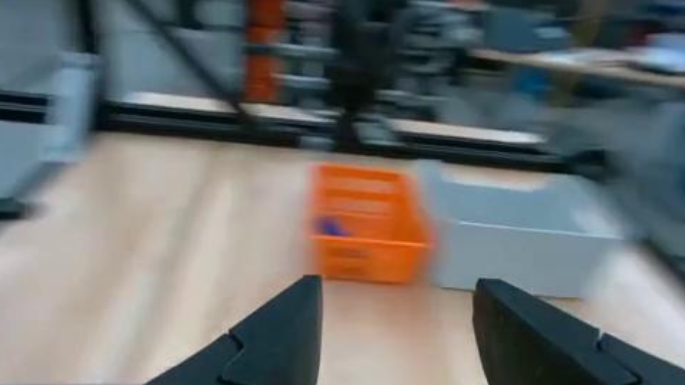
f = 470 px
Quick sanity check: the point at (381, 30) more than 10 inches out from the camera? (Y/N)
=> Y.
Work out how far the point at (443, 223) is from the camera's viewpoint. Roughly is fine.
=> Around 16 inches.
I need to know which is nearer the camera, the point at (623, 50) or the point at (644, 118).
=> The point at (623, 50) is nearer the lens.
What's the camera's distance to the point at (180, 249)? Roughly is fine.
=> Looks like 18 inches.
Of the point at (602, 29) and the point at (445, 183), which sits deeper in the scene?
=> The point at (602, 29) is more distant.
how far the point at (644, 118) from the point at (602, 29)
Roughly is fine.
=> Best guess: 58 inches.
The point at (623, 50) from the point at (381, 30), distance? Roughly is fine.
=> The distance is about 116 inches.
